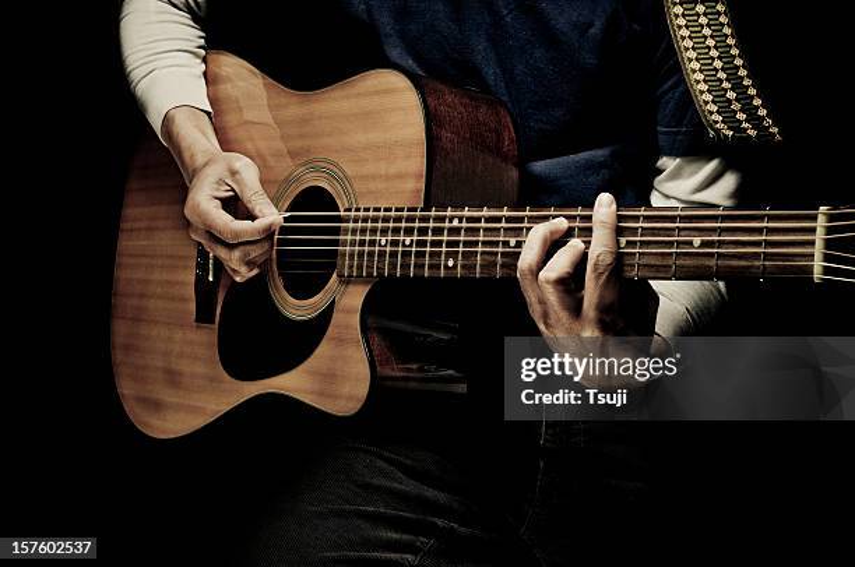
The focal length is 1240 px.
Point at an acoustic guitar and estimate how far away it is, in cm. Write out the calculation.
Position in the image: (369, 231)
Endpoints: (118, 270), (850, 208)
Span in pixels = √((850 - 118)² + (270 - 208)²) = 735 px
Real span ≈ 57.9 cm
Depth = focal length × real span / span in pixels = 1240 × 57.9 / 735 = 97.7 cm
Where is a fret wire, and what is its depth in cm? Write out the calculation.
Position in the image: (763, 246)
Endpoints: (762, 280), (766, 207)
Span in pixels = √((766 - 762)² + (280 - 207)²) = 73 px
Real span ≈ 4.6 cm
Depth = focal length × real span / span in pixels = 1240 × 4.6 / 73 = 78.1 cm
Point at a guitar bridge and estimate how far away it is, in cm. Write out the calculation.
Position in the image: (206, 285)
Endpoints: (203, 246), (206, 324)
Span in pixels = √((206 - 203)² + (324 - 246)²) = 78 px
Real span ≈ 6.7 cm
Depth = focal length × real span / span in pixels = 1240 × 6.7 / 78 = 106.5 cm
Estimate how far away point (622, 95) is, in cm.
101.9
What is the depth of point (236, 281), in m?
1.040
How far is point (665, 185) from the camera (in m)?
0.998
